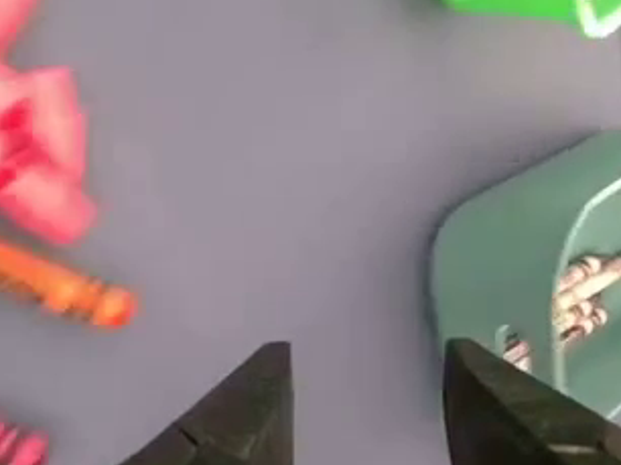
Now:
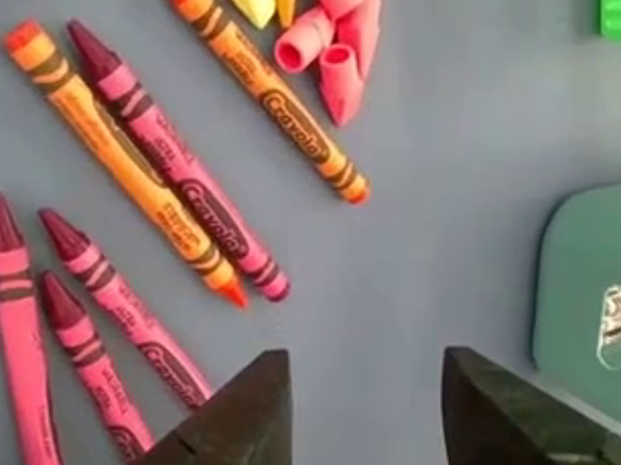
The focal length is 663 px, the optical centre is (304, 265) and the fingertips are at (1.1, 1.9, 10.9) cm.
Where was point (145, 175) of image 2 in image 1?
out of view
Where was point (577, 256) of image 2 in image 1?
[469, 277]
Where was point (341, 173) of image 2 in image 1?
[75, 303]
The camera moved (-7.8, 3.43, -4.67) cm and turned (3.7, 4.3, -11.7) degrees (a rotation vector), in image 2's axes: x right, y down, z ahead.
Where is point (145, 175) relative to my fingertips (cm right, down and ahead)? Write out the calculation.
Match in image 1: out of view, so can't triangulate
Depth by eye ≈ 16.1 cm
Right of the camera = (x - centre x) * depth / focal length = (145 - 304) * 16.1 / 663 = -3.9 cm
Down from the camera = (y - centre y) * depth / focal length = (175 - 265) * 16.1 / 663 = -2.2 cm
From the fingertips = (right, down, depth) - fingertips = (-3.9, -2.2, 16.1) - (1.1, 1.9, 10.9) = (-5.0, -4.1, 5.2) cm
Would closing now pinch that exact spot? no
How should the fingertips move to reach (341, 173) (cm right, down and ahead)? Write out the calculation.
Match in image 1: (75, 303)
Lens distortion: small
Corrected for the turn = (75, 303) rotated by (-3.7, -4.3, 11.7) degrees = (10, 294)
Disparity in x = 10 - 341 = -331 px
Pixels from centre = 10 - 304 = -294 px
Depth = (focal length * move right - pixels from centre * move ahead) / disparity = (663 * (-7.8) - (-294) * (-4.67)) / (-331) = (-5171.4 - 1372.98) / (-331) = -6544.38 / (-331) = 19.8 cm
Right of the camera = (x - centre x) * depth / focal length = (341 - 304) * 19.8 / 663 = 1.1 cm
Down from the camera = (y - centre y) * depth / focal length = (173 - 265) * 19.8 / 663 = -2.7 cm
From the fingertips = (right, down, depth) - fingertips = (1.1, -2.7, 19.8) - (1.1, 1.9, 10.9) = (0.0, -4.6, 8.9) cm
Would closing now pinch that exact spot? no
